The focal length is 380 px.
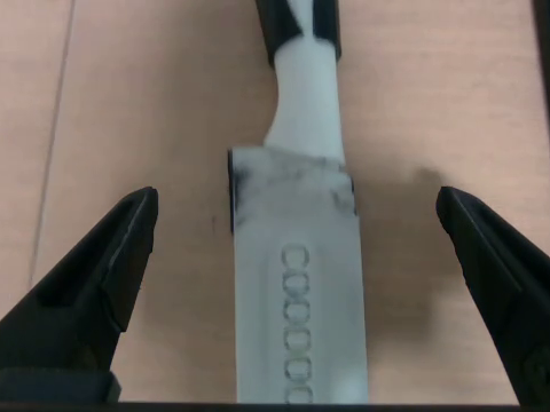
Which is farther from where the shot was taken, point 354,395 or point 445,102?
point 445,102

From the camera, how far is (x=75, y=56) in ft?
0.589

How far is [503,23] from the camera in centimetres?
17.5

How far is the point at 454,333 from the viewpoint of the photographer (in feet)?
0.462

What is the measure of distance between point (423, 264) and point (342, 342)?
4.7 centimetres

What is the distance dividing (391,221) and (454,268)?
0.030 m

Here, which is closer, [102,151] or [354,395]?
[354,395]

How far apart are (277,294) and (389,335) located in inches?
1.88

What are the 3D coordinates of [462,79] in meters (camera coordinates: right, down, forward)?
(0.084, -0.057, 0.168)

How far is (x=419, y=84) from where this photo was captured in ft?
0.553

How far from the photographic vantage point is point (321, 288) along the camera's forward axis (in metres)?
0.130

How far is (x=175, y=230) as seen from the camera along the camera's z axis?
0.507 feet

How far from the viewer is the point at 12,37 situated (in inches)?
7.24

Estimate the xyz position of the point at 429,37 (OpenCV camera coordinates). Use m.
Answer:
(0.072, -0.079, 0.175)

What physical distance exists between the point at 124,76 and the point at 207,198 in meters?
0.075

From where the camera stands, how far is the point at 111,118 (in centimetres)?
17.0

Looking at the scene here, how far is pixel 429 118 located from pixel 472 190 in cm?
3.6

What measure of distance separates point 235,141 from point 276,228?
0.169 ft

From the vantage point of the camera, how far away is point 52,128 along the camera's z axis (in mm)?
170

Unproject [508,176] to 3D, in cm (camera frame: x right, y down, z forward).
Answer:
(9.7, -1.2, 15.6)

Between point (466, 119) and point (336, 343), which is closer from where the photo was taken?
point (336, 343)
